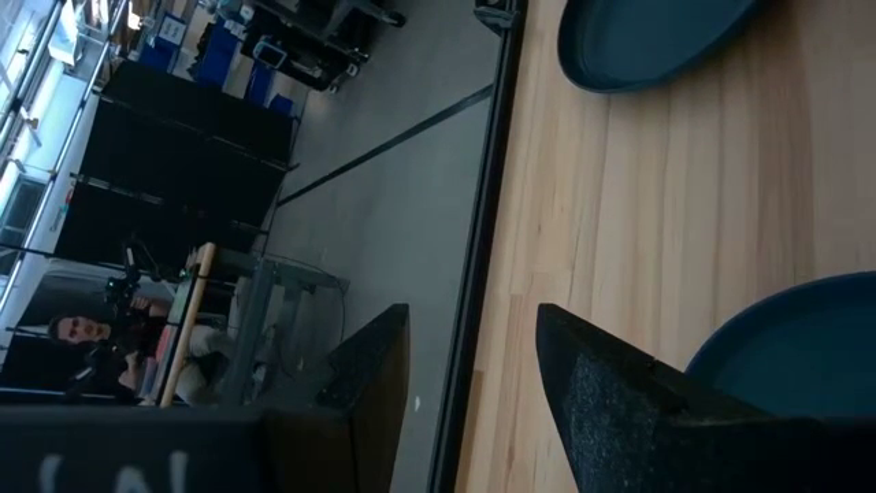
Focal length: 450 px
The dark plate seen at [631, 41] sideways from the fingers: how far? Approximately 15.8 centimeters right.
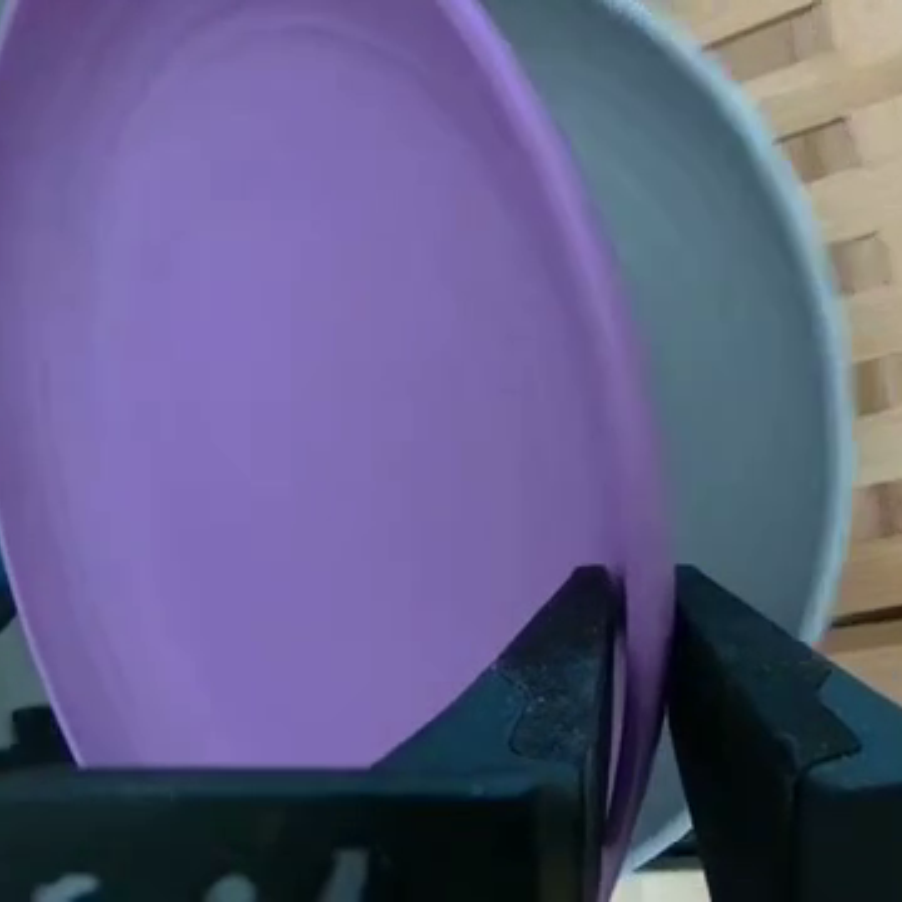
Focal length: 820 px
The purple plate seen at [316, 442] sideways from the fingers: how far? Approximately 6.1 centimeters left.
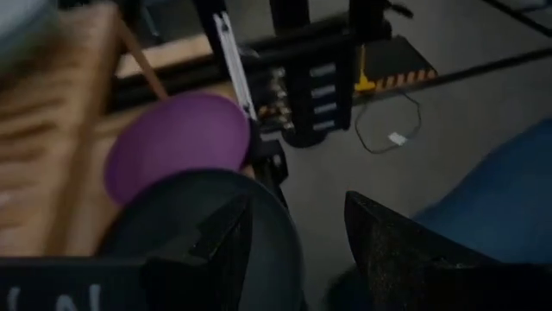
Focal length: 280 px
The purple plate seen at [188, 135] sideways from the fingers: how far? Approximately 14.0 centimeters left.
